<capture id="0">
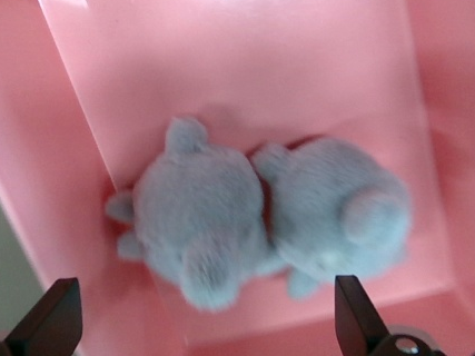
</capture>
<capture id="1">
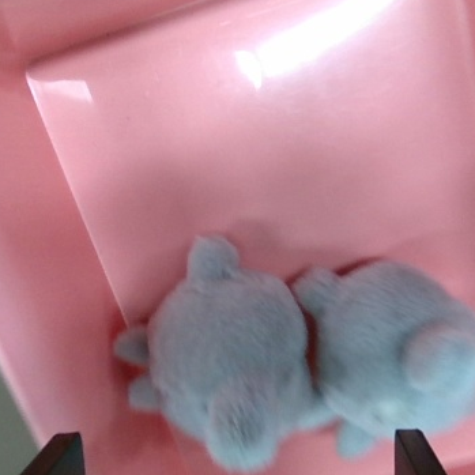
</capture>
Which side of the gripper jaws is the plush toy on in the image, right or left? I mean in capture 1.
right
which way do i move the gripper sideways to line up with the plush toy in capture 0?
right
